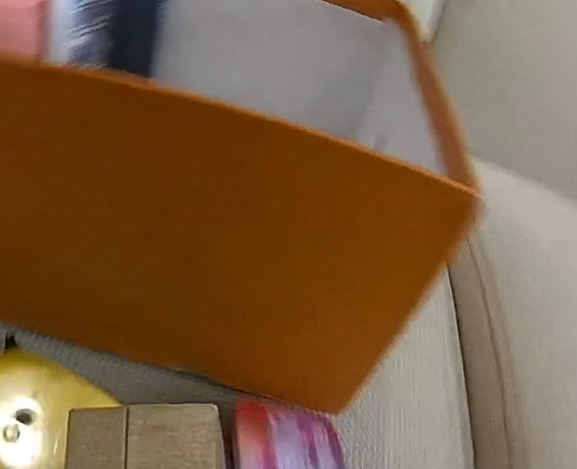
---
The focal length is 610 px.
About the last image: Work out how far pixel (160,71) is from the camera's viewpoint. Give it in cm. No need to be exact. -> approximately 38 centimetres
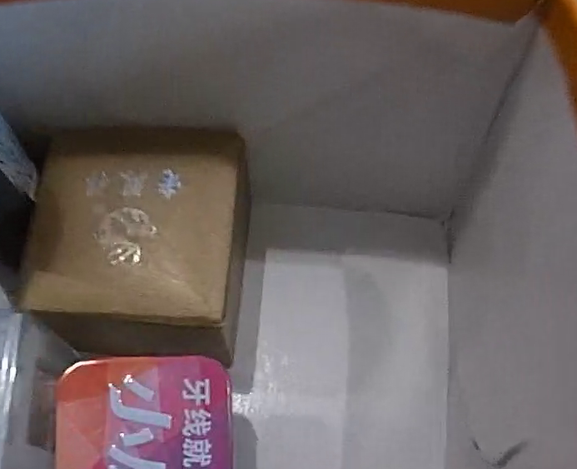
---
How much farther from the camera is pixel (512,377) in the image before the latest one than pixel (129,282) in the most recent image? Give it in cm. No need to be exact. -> 15 centimetres
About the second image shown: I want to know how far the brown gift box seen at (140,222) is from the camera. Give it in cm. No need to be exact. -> approximately 18 centimetres
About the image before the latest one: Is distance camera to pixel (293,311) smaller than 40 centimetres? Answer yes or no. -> yes
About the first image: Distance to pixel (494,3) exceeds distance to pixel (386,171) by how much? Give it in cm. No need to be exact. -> approximately 33 centimetres
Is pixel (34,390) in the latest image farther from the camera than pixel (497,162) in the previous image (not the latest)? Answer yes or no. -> no
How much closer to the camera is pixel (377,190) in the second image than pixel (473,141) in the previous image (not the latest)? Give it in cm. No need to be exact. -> 32 centimetres
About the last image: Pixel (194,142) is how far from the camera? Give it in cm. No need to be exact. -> approximately 20 centimetres
